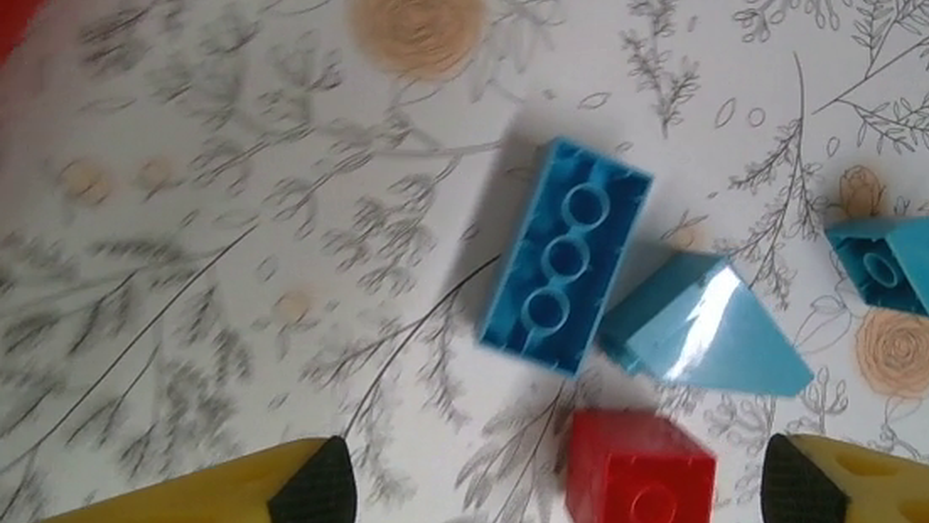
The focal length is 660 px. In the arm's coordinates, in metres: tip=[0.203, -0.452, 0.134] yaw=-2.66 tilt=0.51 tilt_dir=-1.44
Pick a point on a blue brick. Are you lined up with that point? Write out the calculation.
Blue brick: at (565, 255)
Where the gripper would land: (493, 358)
Error right in the image ≈ 0.022 m
Error up in the image ≈ 0.029 m
Image right, in the arm's axes = (cos(yaw), sin(yaw)) = (cos(-2.66), sin(-2.66)) = (-0.886, -0.463)
Image up, in the arm's axes = (-sin(yaw), cos(yaw)) = (0.463, -0.886)
Move = error right × image right + error up × image up = 0.022 × (-0.886, -0.463) + 0.029 × (0.463, -0.886) = (-0.006, -0.036) m
Target = tip + move = (0.203, -0.452) + (-0.006, -0.036) = (0.197, -0.488) m
Length of the move = √((-0.006)² + (-0.036)²) = 0.036 m
Lined up (within 0.02 m)? 0.036 ≥ 0.02, so no
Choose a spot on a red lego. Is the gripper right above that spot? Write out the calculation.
Red lego: at (638, 488)
Where the gripper would land: (493, 358)
Error right in the image ≈ 0.037 m
Error up in the image ≈ -0.034 m
Image right, in the arm's axes = (cos(yaw), sin(yaw)) = (cos(-2.66), sin(-2.66)) = (-0.886, -0.463)
Image up, in the arm's axes = (-sin(yaw), cos(yaw)) = (0.463, -0.886)
Move = error right × image right + error up × image up = 0.037 × (-0.886, -0.463) + (-0.034) × (0.463, -0.886) = (-0.049, 0.013) m
Target = tip + move = (0.203, -0.452) + (-0.049, 0.013) = (0.154, -0.439) m
Length of the move = √((-0.049)² + 0.013²) = 0.051 m
Lined up (within 0.02 m)? 0.051 ≥ 0.02, so no
